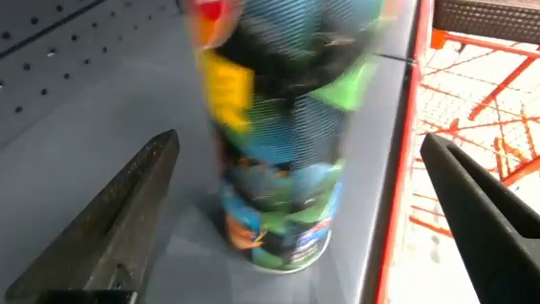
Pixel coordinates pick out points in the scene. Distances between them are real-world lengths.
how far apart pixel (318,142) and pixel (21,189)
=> Roughly 22.6 cm in a straight line.
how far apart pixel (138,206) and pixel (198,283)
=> Roughly 11.2 cm in a straight line.
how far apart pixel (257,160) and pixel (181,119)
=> Roughly 17.9 cm in a straight line.
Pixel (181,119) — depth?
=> I'd say 27.9 cm.
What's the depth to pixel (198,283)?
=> I'd estimate 18.3 cm.
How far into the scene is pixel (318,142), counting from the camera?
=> Somewhere near 11.5 cm.
